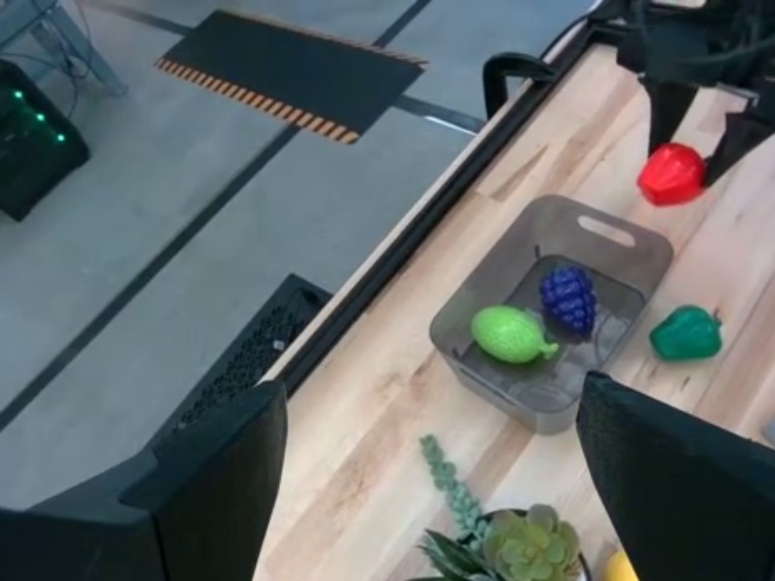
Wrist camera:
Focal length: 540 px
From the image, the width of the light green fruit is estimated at 4.6 cm.
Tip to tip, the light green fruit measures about 8.0 cm.
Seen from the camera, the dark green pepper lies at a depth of 45.8 cm.
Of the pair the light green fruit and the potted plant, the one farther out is the light green fruit.
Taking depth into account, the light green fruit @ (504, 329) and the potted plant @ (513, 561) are 20.1 cm apart.
